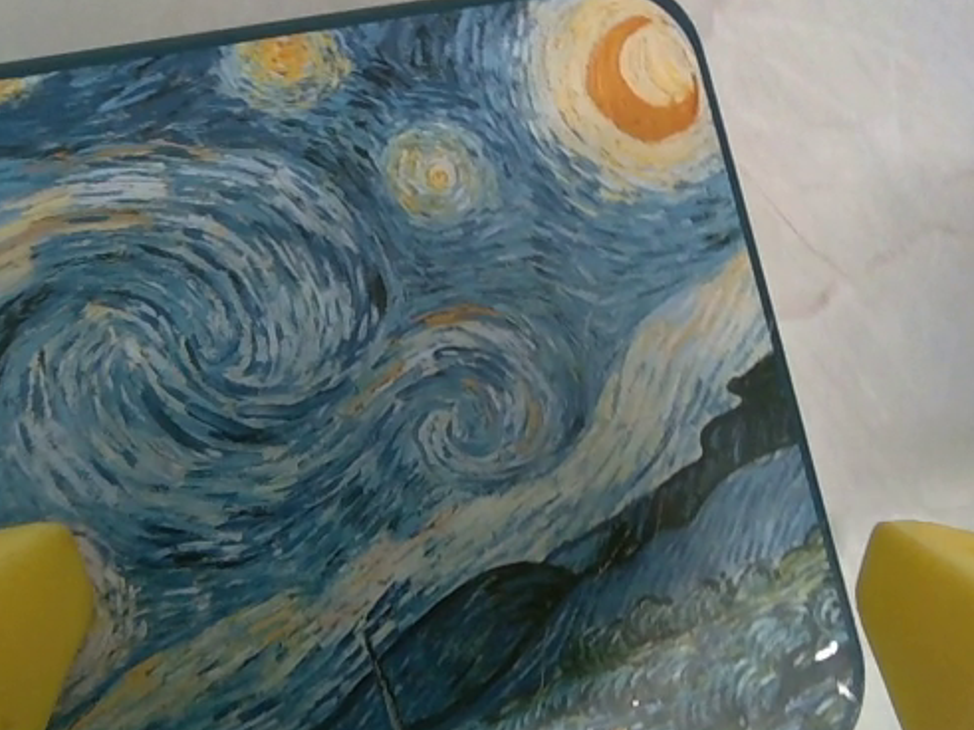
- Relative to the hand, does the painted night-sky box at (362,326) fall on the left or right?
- left
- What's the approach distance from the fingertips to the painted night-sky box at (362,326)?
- 24 mm
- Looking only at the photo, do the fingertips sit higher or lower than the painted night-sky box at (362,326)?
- lower
